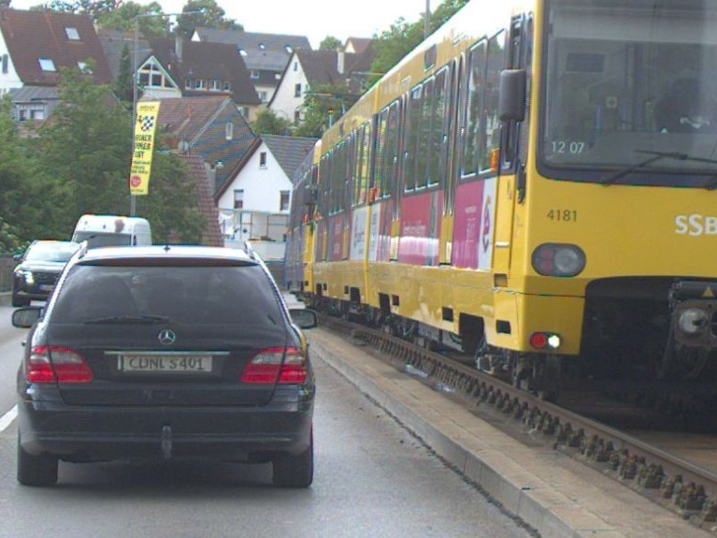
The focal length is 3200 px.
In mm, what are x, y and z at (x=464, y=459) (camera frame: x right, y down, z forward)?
(747, 1333, 22640)

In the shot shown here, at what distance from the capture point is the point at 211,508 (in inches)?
730

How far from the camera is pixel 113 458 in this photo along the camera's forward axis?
1791 centimetres

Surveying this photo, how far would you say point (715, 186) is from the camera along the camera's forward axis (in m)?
23.6

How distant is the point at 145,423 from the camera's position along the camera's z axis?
1793 centimetres

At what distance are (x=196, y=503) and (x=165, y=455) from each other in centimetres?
111

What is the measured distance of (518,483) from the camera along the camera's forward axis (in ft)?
63.4

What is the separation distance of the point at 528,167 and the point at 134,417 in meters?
7.36

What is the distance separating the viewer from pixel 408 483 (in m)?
20.8

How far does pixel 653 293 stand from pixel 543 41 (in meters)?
2.21

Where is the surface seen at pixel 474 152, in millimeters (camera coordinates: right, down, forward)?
(1083, -1090, 30090)

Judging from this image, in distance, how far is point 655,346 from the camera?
80.7 ft

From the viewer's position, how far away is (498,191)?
27209 mm

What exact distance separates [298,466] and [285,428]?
677 mm

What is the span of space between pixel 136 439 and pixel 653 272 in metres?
6.63

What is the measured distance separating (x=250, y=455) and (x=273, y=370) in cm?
50

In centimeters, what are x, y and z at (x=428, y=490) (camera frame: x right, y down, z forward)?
(44, 138, 2011)

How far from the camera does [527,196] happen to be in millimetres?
24518
